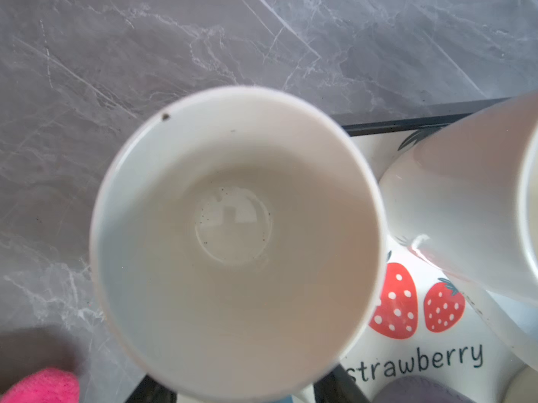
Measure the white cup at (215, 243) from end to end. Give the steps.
Physical size ≈ 8.0 cm
Opposite edges: (90, 240), (385, 248)
Size in pixels = √((385 - 90)² + (248 - 240)²) = 295 px
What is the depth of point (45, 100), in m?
0.167
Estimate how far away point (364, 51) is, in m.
0.182
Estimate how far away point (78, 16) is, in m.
0.167
